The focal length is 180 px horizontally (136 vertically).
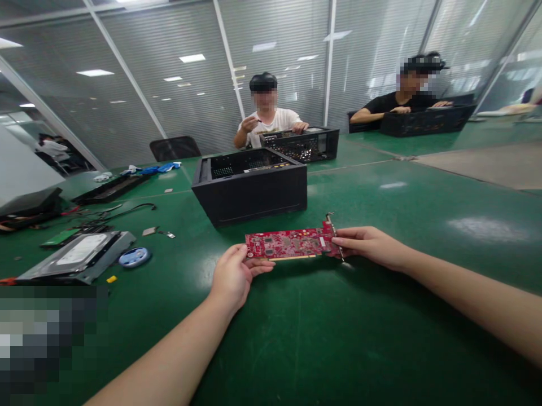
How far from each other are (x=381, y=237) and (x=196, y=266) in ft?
1.21

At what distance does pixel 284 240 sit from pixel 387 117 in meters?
1.59

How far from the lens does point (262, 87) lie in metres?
1.11

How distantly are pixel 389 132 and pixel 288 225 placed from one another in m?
1.40

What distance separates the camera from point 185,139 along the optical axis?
1856 mm

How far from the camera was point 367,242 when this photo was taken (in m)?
0.30

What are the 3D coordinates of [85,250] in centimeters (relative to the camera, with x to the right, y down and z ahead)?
(-42.3, 14.4, 37.1)

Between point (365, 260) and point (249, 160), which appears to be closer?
point (365, 260)

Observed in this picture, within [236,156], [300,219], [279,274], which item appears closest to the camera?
[279,274]

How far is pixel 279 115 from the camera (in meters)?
1.40

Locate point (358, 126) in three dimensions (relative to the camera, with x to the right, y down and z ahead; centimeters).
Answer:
(72.3, -83.6, 154.1)

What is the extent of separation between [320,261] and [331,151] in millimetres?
819

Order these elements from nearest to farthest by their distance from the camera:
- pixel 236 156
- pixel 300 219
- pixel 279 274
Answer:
1. pixel 279 274
2. pixel 300 219
3. pixel 236 156

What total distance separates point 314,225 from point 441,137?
4.141 ft

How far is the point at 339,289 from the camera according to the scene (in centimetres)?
29.2

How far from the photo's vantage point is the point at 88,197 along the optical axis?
2.676ft

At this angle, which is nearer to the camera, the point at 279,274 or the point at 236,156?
the point at 279,274

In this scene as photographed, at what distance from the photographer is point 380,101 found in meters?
1.42

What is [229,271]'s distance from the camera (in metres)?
0.26

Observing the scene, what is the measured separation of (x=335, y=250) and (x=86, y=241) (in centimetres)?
58.7

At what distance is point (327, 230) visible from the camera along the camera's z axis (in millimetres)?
344

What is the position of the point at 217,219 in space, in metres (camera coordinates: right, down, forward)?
(-0.144, 0.059, 0.459)
